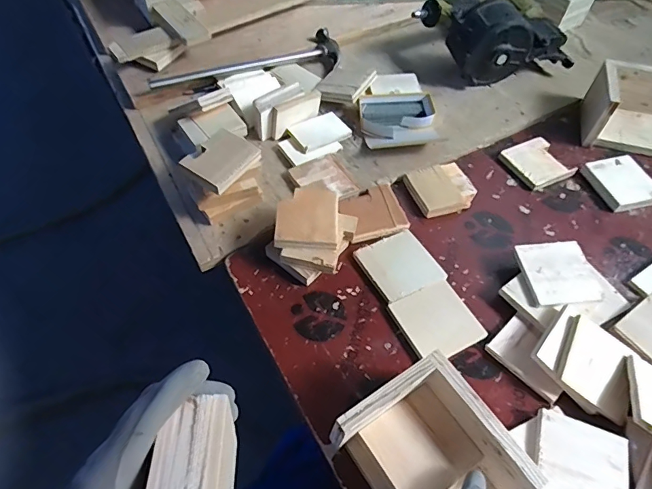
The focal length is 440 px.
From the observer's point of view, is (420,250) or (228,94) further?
(228,94)

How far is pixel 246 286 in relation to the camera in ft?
1.913

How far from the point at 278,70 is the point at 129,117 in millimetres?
274

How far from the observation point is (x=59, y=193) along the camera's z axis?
138.3 cm

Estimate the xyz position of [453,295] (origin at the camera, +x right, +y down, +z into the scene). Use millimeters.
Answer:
(166, 67, 580)

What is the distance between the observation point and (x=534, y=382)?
521 mm

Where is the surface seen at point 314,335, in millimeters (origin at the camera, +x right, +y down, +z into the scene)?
(-15, 114, 547)

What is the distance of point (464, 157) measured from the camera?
735mm

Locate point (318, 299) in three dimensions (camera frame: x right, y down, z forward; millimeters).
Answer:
(-10, 72, 575)

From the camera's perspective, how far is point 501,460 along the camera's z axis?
41.3 centimetres

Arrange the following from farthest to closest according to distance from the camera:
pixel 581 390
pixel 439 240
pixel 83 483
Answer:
pixel 439 240
pixel 581 390
pixel 83 483

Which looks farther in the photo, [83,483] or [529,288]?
[529,288]

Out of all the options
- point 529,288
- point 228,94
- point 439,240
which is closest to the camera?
point 529,288

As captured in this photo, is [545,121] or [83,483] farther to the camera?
[545,121]

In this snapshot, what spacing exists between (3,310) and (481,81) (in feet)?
4.206

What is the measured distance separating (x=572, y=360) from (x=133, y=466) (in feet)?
1.507

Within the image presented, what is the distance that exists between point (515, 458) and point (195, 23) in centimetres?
81.6

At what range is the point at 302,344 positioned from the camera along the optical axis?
1.771ft

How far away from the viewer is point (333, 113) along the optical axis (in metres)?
0.772

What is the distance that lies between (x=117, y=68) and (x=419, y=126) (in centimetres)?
55.4

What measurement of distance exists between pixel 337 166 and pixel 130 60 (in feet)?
1.372

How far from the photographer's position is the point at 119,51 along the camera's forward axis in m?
0.756

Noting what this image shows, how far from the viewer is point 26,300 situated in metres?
1.161
